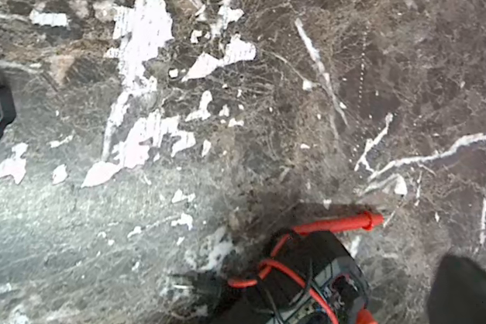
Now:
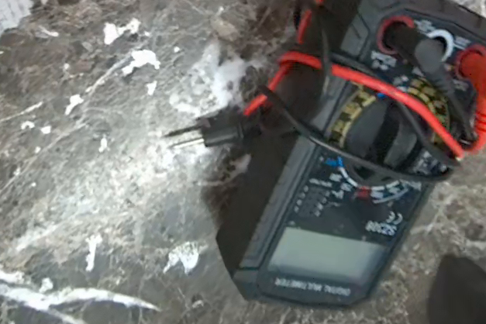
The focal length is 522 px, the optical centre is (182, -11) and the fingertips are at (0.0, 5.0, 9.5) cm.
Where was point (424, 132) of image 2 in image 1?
out of view
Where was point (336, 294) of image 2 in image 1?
out of view
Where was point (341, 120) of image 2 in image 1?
[294, 317]
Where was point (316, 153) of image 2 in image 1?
out of view
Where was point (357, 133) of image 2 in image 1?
out of view
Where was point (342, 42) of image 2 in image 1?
[317, 276]
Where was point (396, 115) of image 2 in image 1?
out of view
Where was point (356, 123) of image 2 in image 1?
[299, 321]
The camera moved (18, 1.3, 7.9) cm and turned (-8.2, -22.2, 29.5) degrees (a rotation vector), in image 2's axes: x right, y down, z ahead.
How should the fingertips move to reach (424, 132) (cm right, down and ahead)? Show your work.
Match in image 1: out of view, so can't triangulate
Depth by eye ~ 16.9 cm
Right of the camera ~ 7.9 cm
Down from the camera ~ 4.4 cm
From the fingertips = (right, down, depth) - fingertips = (7.9, 4.4, 16.9) - (0.0, 5.0, 9.5) = (7.9, -0.6, 7.4) cm
Between the fingers? no
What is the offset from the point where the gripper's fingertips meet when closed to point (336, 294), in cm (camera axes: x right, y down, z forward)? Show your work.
Match in image 1: out of view, so can't triangulate
Depth by eye ~ 19.6 cm
Right of the camera ~ 5.8 cm
Down from the camera ~ 10.7 cm
From the fingertips = (right, down, depth) - fingertips = (5.8, 10.7, 19.6) - (0.0, 5.0, 9.5) = (5.8, 5.7, 10.1) cm
Between the fingers? no
